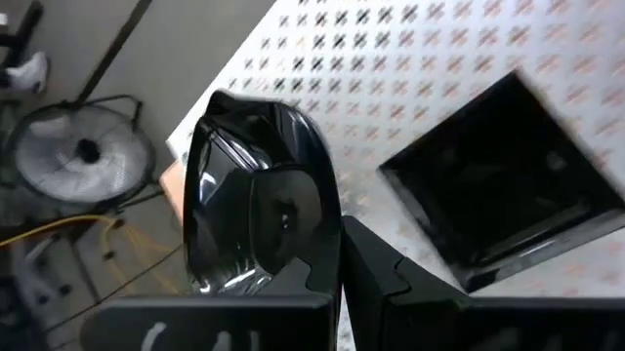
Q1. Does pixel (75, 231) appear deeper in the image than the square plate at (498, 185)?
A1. Yes.

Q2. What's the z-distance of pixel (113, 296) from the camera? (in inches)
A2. Roughly 75.7in.

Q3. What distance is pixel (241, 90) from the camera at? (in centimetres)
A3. Roughly 18.9cm from the viewpoint.

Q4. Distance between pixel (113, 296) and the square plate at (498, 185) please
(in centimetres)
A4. It's about 233.9cm.

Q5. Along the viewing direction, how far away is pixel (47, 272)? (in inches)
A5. Maybe 90.7in.

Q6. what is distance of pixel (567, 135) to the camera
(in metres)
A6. I'd estimate 0.109m.

